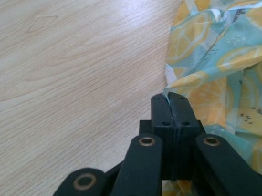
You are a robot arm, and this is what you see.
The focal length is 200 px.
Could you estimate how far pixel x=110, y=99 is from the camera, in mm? 148 millimeters
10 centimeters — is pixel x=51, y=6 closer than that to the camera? no
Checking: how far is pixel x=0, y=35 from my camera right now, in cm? 19.6 centimeters
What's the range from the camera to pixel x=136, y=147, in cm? 7.0 centimeters
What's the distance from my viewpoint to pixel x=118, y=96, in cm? 14.8 centimeters
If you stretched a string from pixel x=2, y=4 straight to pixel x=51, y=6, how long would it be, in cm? 5.5 centimeters
